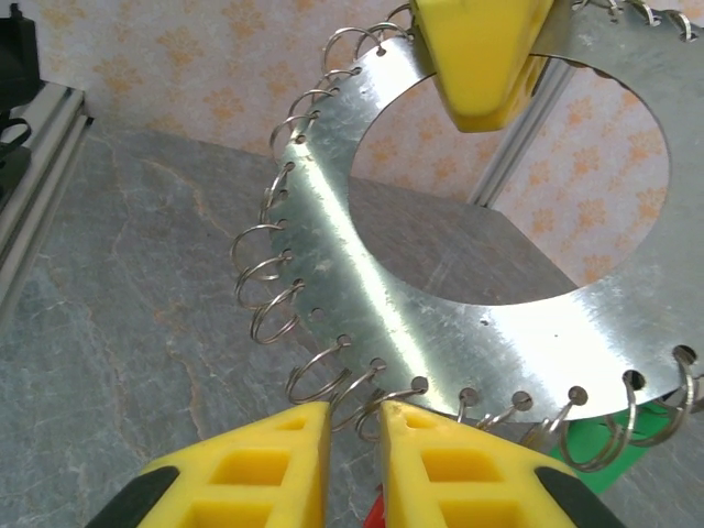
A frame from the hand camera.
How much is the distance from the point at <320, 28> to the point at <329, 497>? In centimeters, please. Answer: About 60.7 centimeters apart.
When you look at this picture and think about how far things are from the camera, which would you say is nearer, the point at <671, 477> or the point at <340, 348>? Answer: The point at <340, 348> is closer.
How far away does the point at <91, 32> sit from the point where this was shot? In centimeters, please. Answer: Approximately 54.5 centimeters.
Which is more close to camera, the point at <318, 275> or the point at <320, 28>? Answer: The point at <318, 275>, it seems.
